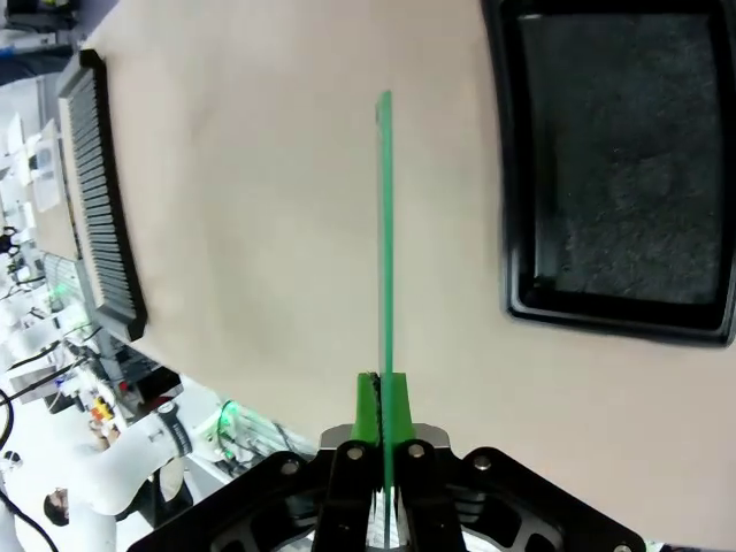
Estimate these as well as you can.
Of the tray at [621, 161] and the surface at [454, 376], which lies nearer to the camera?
tray at [621, 161]
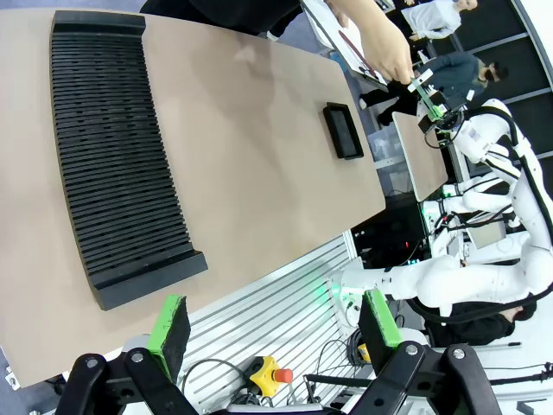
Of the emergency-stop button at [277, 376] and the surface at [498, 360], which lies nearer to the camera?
emergency-stop button at [277, 376]
